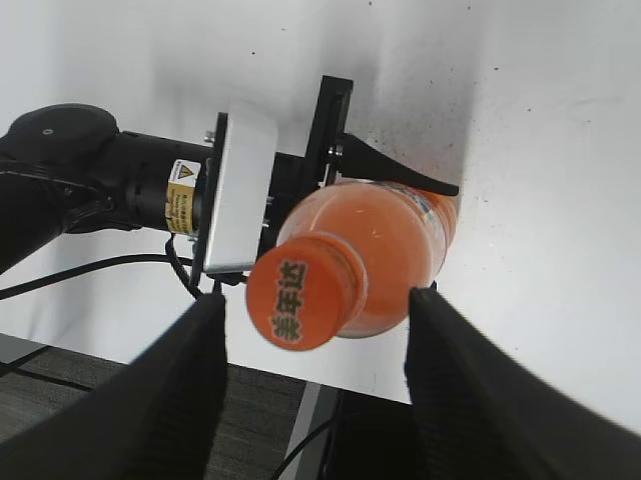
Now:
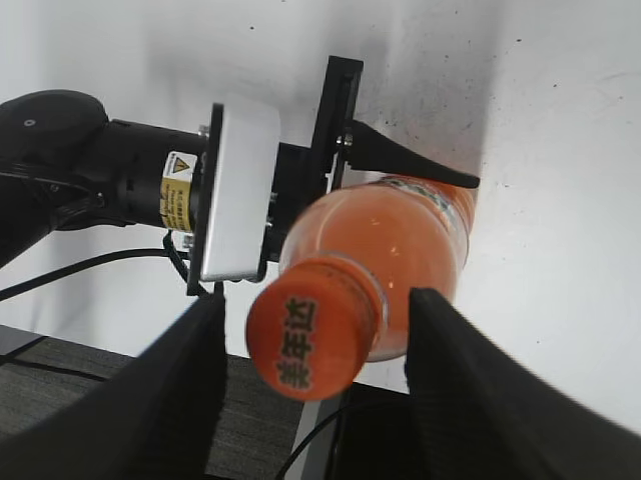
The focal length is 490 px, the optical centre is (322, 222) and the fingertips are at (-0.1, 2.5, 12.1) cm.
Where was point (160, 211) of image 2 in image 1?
[165, 214]
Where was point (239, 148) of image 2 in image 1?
[242, 151]
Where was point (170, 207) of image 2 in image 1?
[175, 210]
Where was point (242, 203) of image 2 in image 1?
[243, 201]
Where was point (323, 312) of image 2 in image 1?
[311, 273]
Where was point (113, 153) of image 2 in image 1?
[123, 160]
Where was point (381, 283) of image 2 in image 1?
[363, 258]
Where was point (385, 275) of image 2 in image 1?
[366, 252]
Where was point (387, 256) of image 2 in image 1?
[369, 237]
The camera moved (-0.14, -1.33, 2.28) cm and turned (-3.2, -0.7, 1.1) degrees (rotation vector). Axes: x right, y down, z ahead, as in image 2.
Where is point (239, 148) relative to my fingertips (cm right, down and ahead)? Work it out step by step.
Same point in image 1: (242, 151)
Lens distortion: small
Corrected for the turn = (242, 151) rotated by (3.2, 0.7, -1.1) degrees = (246, 124)
Disparity in y = 124 - 148 = -24 px
Pixels from centre = 124 - 222 = -98 px
Depth = (focal length · move down - pixels from centre · move ahead) / disparity = (490 · (-1.33) - (-98) · 2.28) / (-24) = (-651.7 - (-223.44)) / (-24) = -428.26 / (-24) = 17.8 cm
Right of the camera = (x - centre x) · depth / focal length = (239 - 322) · 17.8 / 490 = -3.0 cm
Down from the camera = (y - centre y) · depth / focal length = (148 - 222) · 17.8 / 490 = -2.7 cm
From the fingertips = (right, down, depth) - fingertips = (-3.0, -2.7, 17.8) - (-0.1, 2.5, 12.1) = (-2.9, -5.2, 5.7) cm
Between the fingers? no
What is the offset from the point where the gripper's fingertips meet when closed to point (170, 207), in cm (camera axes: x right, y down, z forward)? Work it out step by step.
Same point in image 1: (175, 210)
Lens distortion: small
Corrected for the turn = (175, 210) rotated by (3.2, 0.7, -1.1) degrees = (181, 185)
Disparity in y = 185 - 207 = -22 px
Pixels from centre = 185 - 222 = -37 px
Depth = (focal length · move down - pixels from centre · move ahead) / disparity = (490 · (-1.33) - (-37) · 2.28) / (-22) = (-651.7 - (-84.36)) / (-22) = -567.34 / (-22) = 25.8 cm
Right of the camera = (x - centre x) · depth / focal length = (170 - 322) · 25.8 / 490 = -8.0 cm
Down from the camera = (y - centre y) · depth / focal length = (207 - 222) · 25.8 / 490 = -0.8 cm
From the fingertips = (right, down, depth) - fingertips = (-8.0, -0.8, 25.8) - (-0.1, 2.5, 12.1) = (-7.9, -3.3, 13.7) cm
Between the fingers? no
